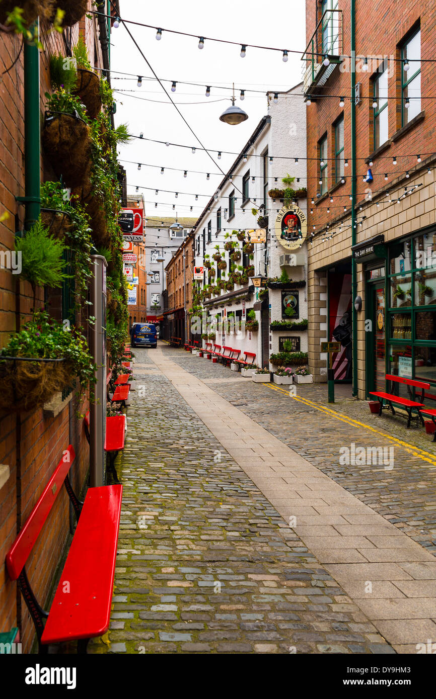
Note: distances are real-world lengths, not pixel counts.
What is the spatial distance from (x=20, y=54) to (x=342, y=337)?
15.5 metres

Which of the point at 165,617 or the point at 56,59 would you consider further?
the point at 56,59

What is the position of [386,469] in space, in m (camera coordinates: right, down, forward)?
(2.31, 1.65, 7.23)

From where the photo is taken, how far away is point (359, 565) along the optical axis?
4.39m

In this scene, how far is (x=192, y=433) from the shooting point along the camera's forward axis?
9.55 metres

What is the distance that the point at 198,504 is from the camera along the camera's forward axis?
228 inches

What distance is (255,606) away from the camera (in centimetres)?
368

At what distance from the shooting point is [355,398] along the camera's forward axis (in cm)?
1381

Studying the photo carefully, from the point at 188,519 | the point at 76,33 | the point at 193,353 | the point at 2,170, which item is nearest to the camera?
the point at 2,170

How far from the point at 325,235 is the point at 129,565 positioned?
13202 millimetres

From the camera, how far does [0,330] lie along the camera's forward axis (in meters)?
2.58

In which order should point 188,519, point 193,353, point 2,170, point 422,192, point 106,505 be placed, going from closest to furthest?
point 2,170 → point 106,505 → point 188,519 → point 422,192 → point 193,353

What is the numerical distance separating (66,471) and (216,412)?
25.6ft

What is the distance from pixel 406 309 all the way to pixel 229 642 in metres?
8.76

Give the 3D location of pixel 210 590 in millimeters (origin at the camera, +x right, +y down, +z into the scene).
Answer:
(-54, 1782, 3896)

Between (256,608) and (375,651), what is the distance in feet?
2.76

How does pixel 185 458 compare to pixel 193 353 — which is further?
pixel 193 353

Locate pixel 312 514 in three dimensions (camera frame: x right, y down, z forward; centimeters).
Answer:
(100, 174, 559)

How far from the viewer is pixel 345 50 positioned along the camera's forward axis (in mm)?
13750

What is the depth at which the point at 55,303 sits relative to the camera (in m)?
4.79

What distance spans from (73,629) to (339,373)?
15.9 m

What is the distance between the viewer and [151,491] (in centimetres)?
614
